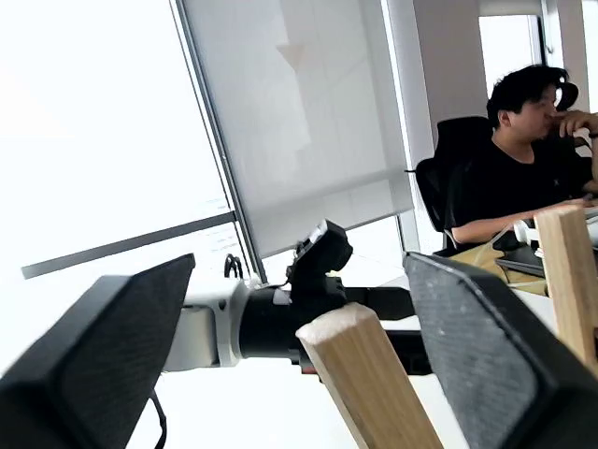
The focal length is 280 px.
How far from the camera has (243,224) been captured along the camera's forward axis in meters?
1.573

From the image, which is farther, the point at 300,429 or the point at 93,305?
the point at 300,429

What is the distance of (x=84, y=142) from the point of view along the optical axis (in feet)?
4.300

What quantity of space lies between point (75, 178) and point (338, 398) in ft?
5.331

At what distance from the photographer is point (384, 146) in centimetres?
182.6

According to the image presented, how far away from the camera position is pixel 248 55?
1.455 metres

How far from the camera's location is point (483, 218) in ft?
3.454

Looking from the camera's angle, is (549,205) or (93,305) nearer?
(93,305)

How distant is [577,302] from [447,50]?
183.8 centimetres

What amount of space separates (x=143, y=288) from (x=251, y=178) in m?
1.537

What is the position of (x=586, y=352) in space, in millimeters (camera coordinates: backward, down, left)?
(-288, 115, -298)

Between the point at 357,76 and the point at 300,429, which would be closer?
the point at 300,429

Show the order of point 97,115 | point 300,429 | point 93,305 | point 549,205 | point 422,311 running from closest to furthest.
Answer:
point 93,305 < point 422,311 < point 300,429 < point 549,205 < point 97,115

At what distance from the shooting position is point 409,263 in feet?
0.310

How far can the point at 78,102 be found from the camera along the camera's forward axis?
4.189 feet

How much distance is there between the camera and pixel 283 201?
164.2 centimetres

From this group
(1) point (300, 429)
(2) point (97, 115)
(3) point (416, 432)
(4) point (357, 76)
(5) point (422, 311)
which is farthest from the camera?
(4) point (357, 76)

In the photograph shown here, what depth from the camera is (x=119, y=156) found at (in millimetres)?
1370

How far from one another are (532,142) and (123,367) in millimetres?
1403

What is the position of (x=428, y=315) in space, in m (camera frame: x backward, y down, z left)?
(-0.083, 0.022, -0.038)

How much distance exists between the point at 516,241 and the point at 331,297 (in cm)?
75.5

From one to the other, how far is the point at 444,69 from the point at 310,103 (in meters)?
0.788

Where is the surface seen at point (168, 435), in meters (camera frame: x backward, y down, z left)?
(-0.406, 0.278, 0.186)
